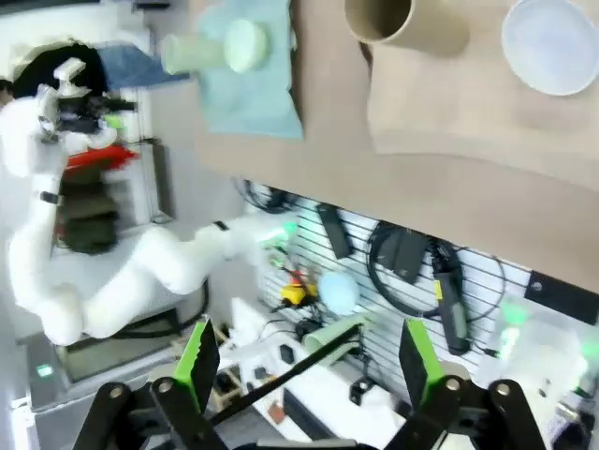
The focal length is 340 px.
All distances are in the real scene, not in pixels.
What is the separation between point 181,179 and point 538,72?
12.147 ft

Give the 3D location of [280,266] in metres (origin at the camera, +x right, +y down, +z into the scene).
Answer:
(-0.057, 0.098, 0.969)

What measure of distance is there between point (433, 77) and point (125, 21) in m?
4.253

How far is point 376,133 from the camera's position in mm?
488

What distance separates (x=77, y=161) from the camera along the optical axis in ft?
10.301

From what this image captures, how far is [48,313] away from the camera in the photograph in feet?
2.131

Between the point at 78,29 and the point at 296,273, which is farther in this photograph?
the point at 78,29

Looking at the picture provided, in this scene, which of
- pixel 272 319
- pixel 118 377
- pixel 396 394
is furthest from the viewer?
pixel 118 377

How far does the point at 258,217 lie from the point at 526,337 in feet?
2.476

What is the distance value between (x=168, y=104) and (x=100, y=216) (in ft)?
4.954

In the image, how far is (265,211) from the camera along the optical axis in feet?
3.289

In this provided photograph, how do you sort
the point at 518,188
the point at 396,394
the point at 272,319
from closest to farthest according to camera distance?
the point at 518,188 < the point at 396,394 < the point at 272,319

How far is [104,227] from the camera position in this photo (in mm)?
3514

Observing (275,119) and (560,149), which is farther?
(275,119)

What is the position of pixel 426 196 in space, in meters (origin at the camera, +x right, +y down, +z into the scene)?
(0.186, -0.053, 0.478)

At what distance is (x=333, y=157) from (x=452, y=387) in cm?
54.0

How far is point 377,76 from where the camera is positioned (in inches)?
17.86

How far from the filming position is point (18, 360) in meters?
3.012

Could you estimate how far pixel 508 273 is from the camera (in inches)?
21.14

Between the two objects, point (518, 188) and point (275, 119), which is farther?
point (275, 119)

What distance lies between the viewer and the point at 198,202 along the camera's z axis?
11.077 ft

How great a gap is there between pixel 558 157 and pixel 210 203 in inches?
121.83

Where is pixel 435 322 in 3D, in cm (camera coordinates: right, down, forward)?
(29.4, 19.4, 68.4)
